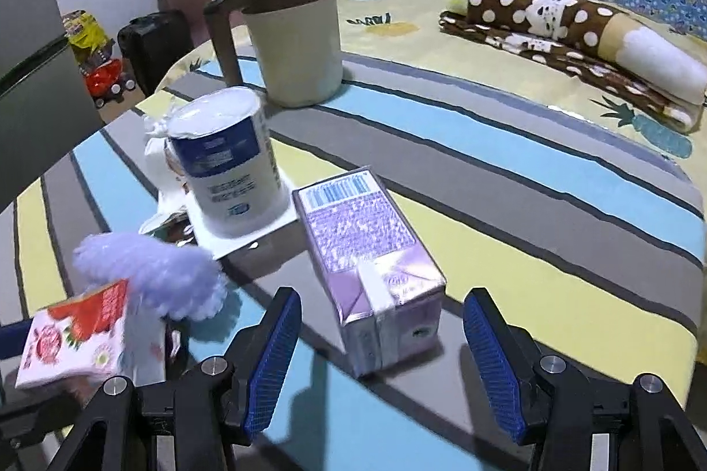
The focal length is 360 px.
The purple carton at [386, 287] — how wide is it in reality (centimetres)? 3.6 cm
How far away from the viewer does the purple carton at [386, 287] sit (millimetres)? 112 mm
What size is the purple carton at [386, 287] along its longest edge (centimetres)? 8.1 cm
